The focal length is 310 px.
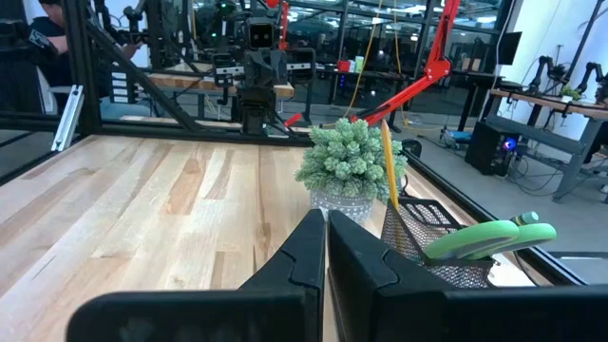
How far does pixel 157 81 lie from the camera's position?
1620 mm

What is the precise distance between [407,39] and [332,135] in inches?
190.14

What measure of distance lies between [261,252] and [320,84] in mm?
4524

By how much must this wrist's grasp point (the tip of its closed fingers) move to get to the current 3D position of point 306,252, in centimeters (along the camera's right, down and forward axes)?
(-0.9, 0.1, -3.6)

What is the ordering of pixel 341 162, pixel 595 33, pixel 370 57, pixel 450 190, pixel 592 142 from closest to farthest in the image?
pixel 341 162 < pixel 450 190 < pixel 592 142 < pixel 595 33 < pixel 370 57

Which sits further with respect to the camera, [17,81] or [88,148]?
[17,81]

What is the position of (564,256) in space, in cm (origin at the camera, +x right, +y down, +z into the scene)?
(163.5, 53.4, 189.6)

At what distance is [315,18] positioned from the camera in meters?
4.414

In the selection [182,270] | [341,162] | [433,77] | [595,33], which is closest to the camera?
[182,270]

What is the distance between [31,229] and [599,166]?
13.433 feet

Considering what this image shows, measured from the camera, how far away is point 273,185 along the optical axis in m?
0.549

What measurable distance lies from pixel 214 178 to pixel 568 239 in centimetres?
255.5

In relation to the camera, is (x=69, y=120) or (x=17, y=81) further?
(x=17, y=81)

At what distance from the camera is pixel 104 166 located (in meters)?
0.541

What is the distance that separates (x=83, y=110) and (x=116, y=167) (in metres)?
0.215

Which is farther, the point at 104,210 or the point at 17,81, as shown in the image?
the point at 17,81

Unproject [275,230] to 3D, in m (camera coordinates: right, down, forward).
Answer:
(-0.036, 0.082, 0.420)

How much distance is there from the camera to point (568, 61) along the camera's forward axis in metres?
3.363

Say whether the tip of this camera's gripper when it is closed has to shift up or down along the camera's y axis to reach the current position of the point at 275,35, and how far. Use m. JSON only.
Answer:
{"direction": "up", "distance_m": 0.265}

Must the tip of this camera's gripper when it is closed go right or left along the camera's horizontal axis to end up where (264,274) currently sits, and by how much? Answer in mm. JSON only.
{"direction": "left", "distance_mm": 18}

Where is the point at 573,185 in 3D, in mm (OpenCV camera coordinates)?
(2345, 137, 2635)

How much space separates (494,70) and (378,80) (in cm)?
157.8

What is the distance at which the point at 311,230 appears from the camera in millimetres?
86

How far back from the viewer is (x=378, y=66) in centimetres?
461.5

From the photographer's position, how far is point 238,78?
1.881 feet

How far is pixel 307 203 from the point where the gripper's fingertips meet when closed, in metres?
0.394

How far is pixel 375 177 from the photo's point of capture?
0.389 meters
